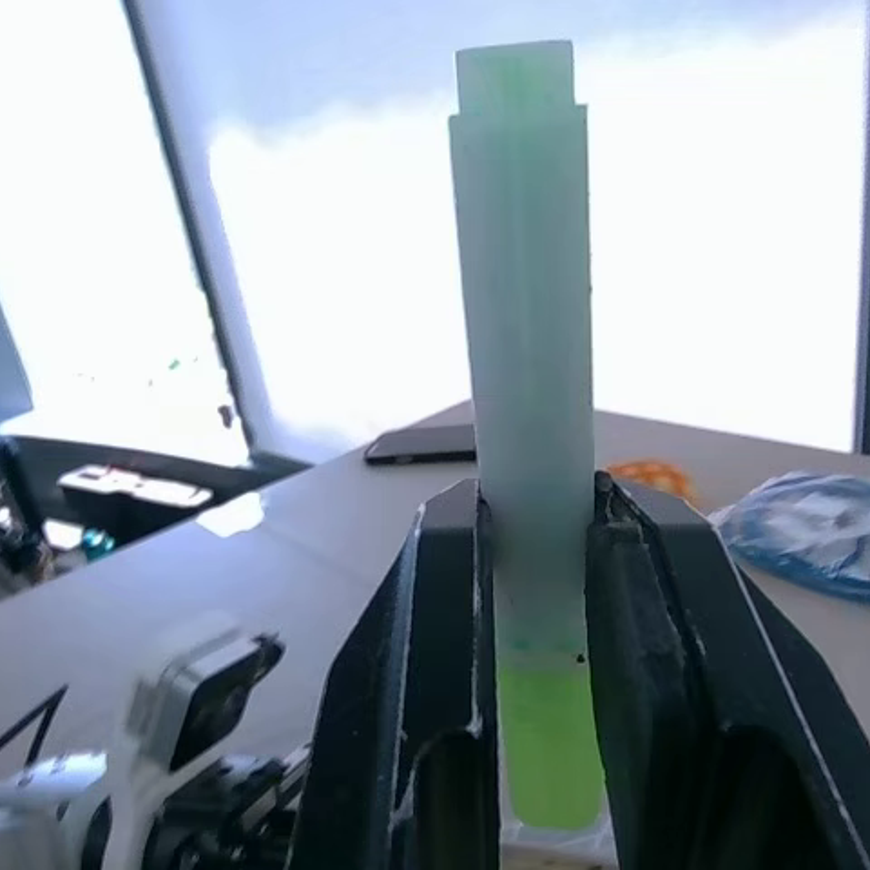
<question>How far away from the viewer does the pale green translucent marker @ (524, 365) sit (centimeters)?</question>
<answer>8.5 cm</answer>
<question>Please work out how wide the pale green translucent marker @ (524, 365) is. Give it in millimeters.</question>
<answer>14 mm</answer>
